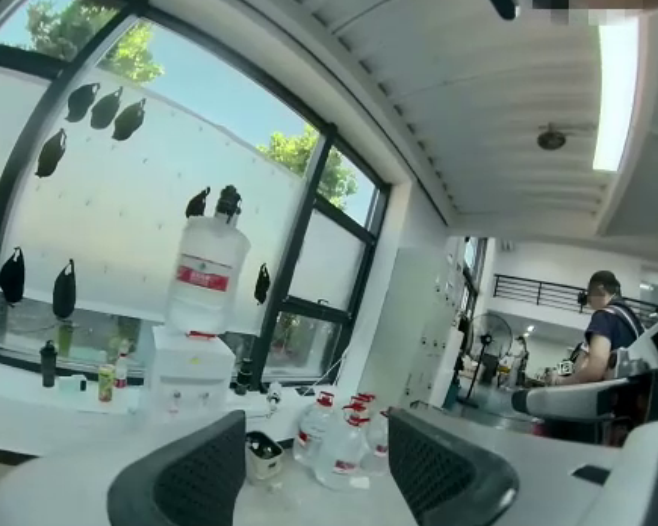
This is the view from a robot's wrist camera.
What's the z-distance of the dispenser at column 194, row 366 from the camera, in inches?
Roughly 26.3 inches.
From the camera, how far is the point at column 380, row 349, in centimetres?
Maybe 187.7 centimetres.
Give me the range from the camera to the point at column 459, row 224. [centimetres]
Depth: 304.8 centimetres.
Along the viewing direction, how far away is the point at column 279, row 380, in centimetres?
About 164.0 centimetres from the camera.
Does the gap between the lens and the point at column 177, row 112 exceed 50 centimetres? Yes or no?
Yes.
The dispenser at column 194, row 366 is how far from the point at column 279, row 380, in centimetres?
That's roughly 113.7 centimetres.
